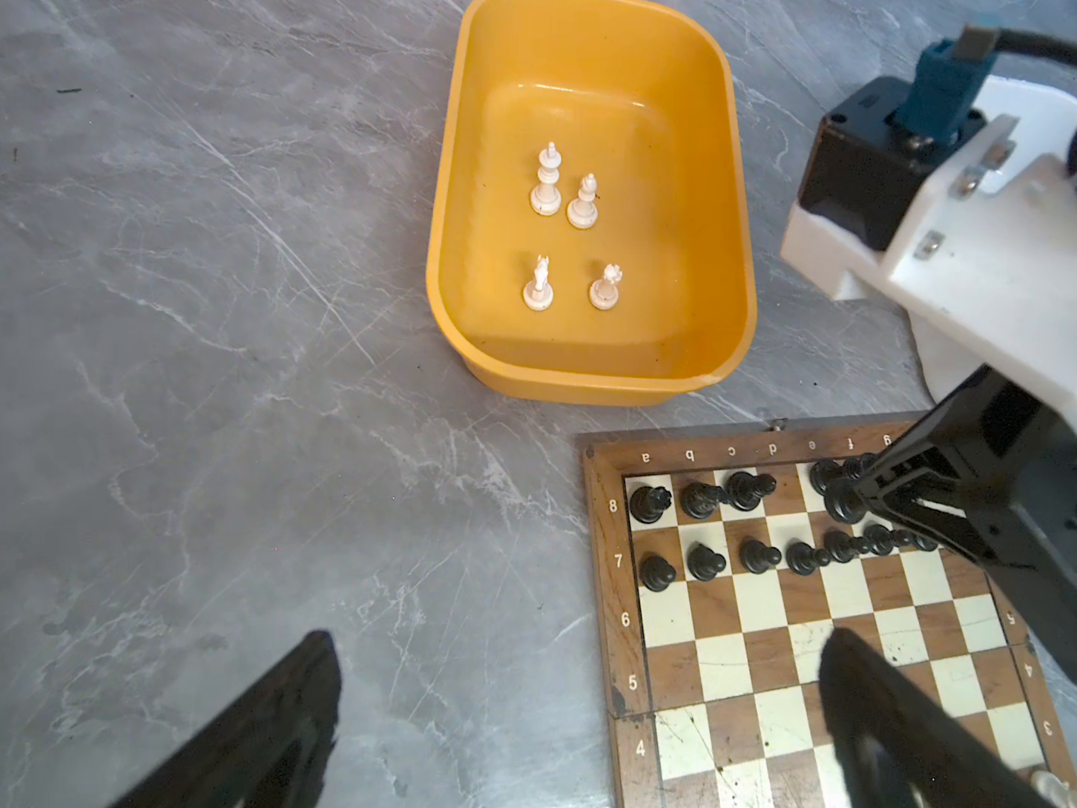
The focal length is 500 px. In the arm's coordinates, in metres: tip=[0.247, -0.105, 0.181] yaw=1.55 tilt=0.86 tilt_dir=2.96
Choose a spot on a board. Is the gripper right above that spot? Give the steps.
Board: pixel (721, 746)
Going straight down, the gripper lands at: (514, 617)
Error right in the image ≈ 0.097 m
Error up in the image ≈ -0.052 m
Image right, in the arm's axes = (cos(yaw), sin(yaw)) = (cos(1.55), sin(1.55)) = (0.021, 1.000)
Image up, in the arm's axes = (-sin(yaw), cos(yaw)) = (-1.000, 0.021)
Move = error right × image right + error up × image up = 0.097 × (0.021, 1.000) + (-0.052) × (-1.000, 0.021) = (0.054, 0.096) m
New position = tip + move = (0.247, -0.105) + (0.054, 0.096) = (0.301, -0.009) m
Length of the move = √(0.054² + 0.096²) = 0.110 m
Lined up (within 0.02 m)? 0.110 ≥ 0.02, so no
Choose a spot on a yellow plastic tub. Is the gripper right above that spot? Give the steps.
Yellow plastic tub: pixel (593, 73)
Going straight down, the gripper lands at: (514, 617)
Error right in the image ≈ 0.039 m
Error up in the image ≈ 0.327 m
Image right, in the arm's axes = (cos(yaw), sin(yaw)) = (cos(1.55), sin(1.55)) = (0.021, 1.000)
Image up, in the arm's axes = (-sin(yaw), cos(yaw)) = (-1.000, 0.021)
Move = error right × image right + error up × image up = 0.039 × (0.021, 1.000) + 0.327 × (-1.000, 0.021) = (-0.326, 0.046) m
New position = tip + move = (0.247, -0.105) + (-0.326, 0.046) = (-0.079, -0.059) m
Length of the move = √((-0.326)² + 0.046²) = 0.329 m
Lined up (within 0.02 m)? 0.329 ≥ 0.02, so no
